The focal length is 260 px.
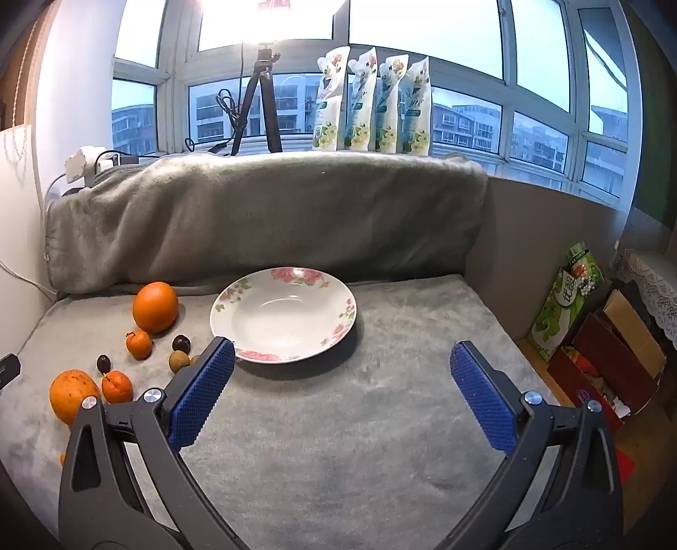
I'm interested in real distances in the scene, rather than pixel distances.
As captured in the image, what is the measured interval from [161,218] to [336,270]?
27.8cm

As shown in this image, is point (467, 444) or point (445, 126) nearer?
point (467, 444)

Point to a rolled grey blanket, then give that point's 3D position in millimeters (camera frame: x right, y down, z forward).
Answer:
[262,220], at (-104, -62, 333)

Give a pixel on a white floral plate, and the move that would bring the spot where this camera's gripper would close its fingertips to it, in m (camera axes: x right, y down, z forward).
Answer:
[283,315], offset (-0.075, 0.027, 0.199)

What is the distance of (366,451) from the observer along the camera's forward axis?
0.178m

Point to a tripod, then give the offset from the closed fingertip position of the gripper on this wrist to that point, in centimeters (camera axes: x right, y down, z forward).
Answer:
(268, 105), offset (-11.7, -29.5, 22.1)

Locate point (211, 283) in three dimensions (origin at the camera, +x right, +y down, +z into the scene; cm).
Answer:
(-20.2, 2.5, 37.2)

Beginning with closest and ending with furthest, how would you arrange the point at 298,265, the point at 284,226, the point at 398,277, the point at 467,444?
1. the point at 467,444
2. the point at 284,226
3. the point at 298,265
4. the point at 398,277

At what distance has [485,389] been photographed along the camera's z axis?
7.4 centimetres

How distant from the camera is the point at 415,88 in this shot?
0.442 m

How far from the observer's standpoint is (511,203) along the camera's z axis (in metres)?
0.390

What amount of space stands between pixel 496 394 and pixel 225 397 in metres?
0.242

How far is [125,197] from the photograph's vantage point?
0.276 metres

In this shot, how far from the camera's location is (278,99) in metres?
0.927

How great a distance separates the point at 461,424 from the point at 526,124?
158.4 cm

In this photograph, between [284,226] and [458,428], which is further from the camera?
[284,226]

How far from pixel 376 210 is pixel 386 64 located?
358mm

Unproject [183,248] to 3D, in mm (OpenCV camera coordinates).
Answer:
(-226, -27, 327)

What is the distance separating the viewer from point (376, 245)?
1.252 feet

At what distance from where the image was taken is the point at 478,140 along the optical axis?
3.579 ft
